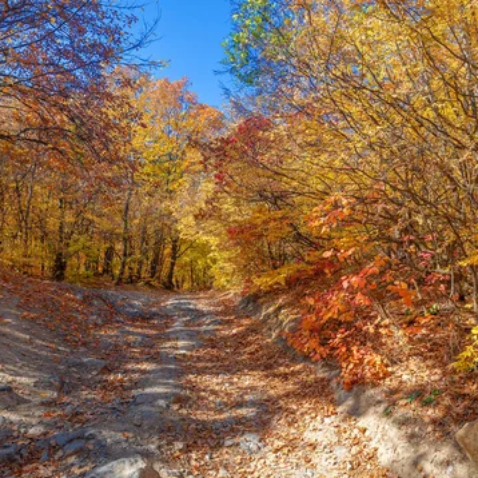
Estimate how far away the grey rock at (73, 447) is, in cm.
521.1
